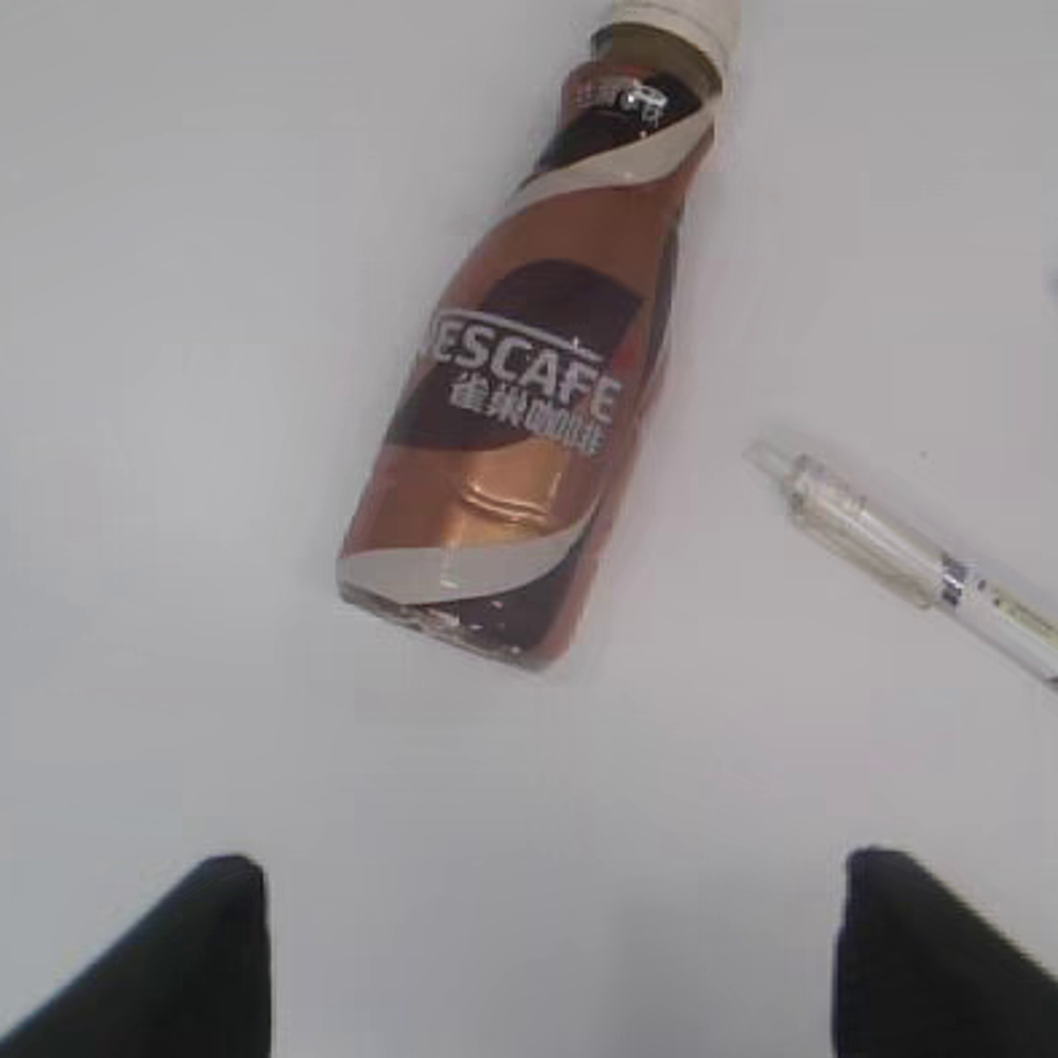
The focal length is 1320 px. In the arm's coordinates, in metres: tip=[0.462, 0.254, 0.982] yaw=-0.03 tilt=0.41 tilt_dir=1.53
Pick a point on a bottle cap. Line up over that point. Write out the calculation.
Bottle cap: at (715, 41)
Going straight down, the gripper lands at: (534, 752)
Gap right in the image ≈ 0.041 m
Gap up in the image ≈ 0.170 m
Image right, in the arm's axes = (cos(yaw), sin(yaw)) = (cos(-0.03), sin(-0.03)) = (1.000, -0.030)
Image up, in the arm's axes = (-sin(yaw), cos(yaw)) = (0.030, 1.000)
Move = gap right * image right + gap up * image up = 0.041 * (1.000, -0.030) + 0.170 * (0.030, 1.000) = (0.046, 0.169) m
Goal = tip + move = (0.462, 0.254) + (0.046, 0.169) = (0.508, 0.423) m
Distance to move = sqrt(0.046^2 + 0.169^2) = 0.175 m
Already lined up (within 0.02 m)? 0.175 >= 0.02, so no
